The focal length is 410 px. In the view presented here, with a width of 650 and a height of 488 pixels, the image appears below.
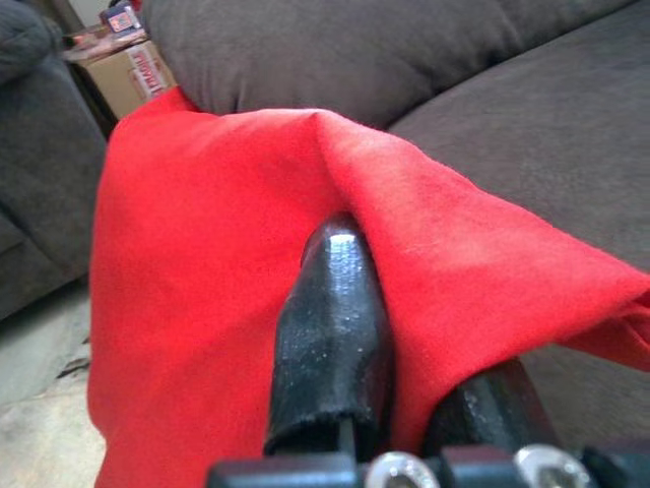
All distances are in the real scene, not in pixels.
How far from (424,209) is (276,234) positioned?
0.053m

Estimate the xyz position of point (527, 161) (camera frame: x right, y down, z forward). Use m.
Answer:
(0.122, -0.047, 0.241)

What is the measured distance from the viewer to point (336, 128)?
3.53 inches

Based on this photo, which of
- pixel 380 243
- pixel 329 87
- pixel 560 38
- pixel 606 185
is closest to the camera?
pixel 380 243

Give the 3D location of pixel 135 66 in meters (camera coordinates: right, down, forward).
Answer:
(-0.439, -0.409, 0.959)

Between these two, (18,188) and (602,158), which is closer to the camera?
(602,158)

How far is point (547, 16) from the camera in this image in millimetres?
366

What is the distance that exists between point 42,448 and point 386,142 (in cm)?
90.8

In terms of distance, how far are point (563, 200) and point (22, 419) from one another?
0.974 m

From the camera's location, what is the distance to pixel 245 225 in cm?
11.8

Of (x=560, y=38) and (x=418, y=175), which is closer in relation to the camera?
(x=418, y=175)

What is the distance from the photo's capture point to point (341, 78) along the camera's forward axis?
0.306 m

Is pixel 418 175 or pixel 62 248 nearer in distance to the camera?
pixel 418 175

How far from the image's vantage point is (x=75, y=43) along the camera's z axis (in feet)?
3.352

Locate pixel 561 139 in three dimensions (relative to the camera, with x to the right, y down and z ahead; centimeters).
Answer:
(14.2, -6.0, 24.1)

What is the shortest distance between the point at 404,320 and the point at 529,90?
0.973 feet

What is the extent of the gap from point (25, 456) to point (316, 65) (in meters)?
0.838

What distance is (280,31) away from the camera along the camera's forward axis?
299 millimetres

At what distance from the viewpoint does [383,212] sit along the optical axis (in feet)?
0.220

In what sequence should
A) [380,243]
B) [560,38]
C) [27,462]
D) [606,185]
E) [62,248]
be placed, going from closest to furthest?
[380,243]
[606,185]
[560,38]
[27,462]
[62,248]

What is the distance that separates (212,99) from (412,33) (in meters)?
0.165

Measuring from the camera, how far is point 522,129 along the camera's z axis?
0.262 m

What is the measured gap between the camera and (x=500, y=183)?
0.782ft
